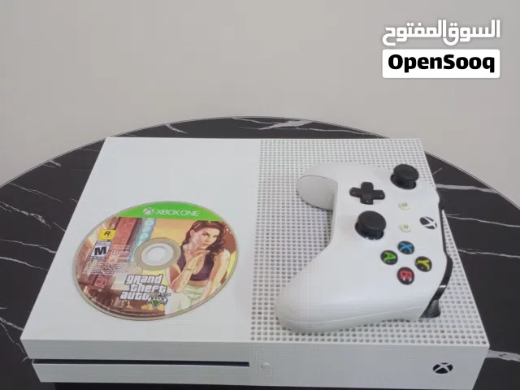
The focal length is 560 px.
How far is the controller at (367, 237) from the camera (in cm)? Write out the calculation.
Opposite edges: (279, 291), (444, 291)
Physical size ≈ 11.3 cm
Size in pixels = 444 − 279 = 165 px
Depth = focal length × physical size ÷ size in pixels = 560 × 11.3 ÷ 165 = 38.4 cm
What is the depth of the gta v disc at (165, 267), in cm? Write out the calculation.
Opposite edges: (75, 259), (237, 259)
Physical size ≈ 11.9 cm
Size in pixels = 237 − 75 = 162 px
Depth = focal length × physical size ÷ size in pixels = 560 × 11.9 ÷ 162 = 41.1 cm
